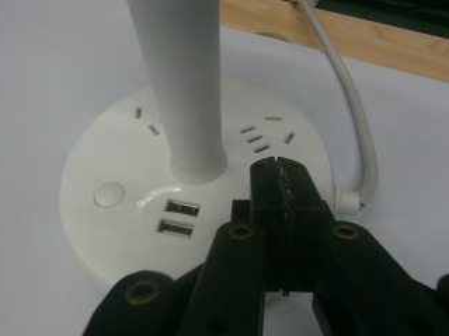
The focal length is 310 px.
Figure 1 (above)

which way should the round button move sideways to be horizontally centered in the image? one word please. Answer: Right.
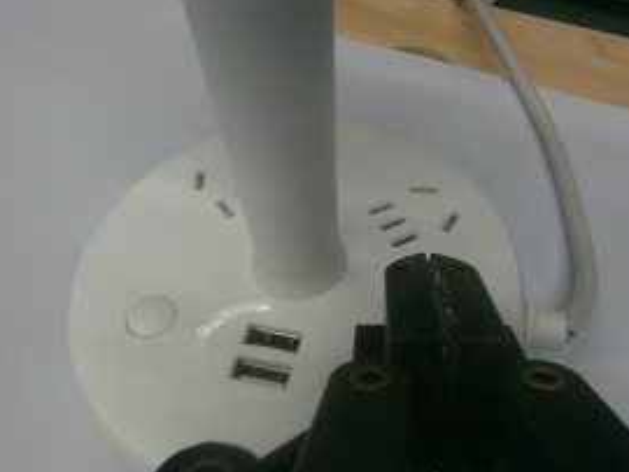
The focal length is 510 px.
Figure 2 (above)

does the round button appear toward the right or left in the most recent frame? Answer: Left.
